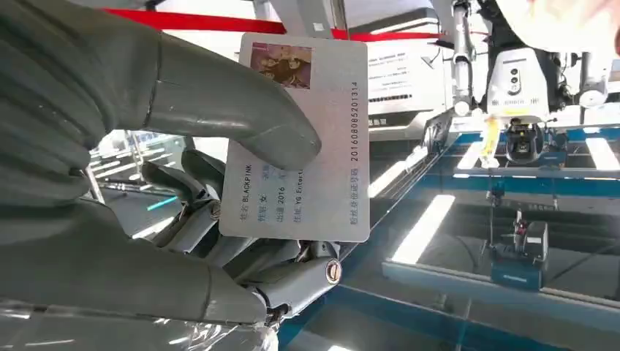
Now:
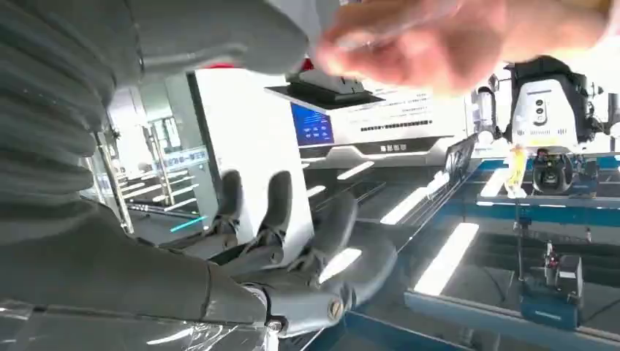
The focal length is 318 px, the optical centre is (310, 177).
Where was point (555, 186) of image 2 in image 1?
[526, 155]
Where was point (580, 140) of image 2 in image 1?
[551, 110]
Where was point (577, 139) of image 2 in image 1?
[549, 108]
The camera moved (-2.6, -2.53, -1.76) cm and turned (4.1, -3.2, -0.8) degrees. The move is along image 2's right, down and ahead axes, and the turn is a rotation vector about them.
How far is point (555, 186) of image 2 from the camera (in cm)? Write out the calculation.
Same point in image 1: (526, 155)
Lens distortion: small
With the camera's turn undone = (526, 155) rotated by (-4.1, 3.2, 0.8) degrees = (553, 181)
Disparity in y = 181 - 186 = -5 px, too small to triangulate
Estimated depth: about 151.8 cm
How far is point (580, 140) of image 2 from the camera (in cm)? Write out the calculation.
Same point in image 1: (551, 110)
Lens distortion: small
With the camera's turn undone = (551, 110) rotated by (-4.1, 3.2, 0.8) degrees = (578, 135)
Disparity in y = 135 - 140 = -5 px, too small to triangulate
Estimated depth: about 130.9 cm
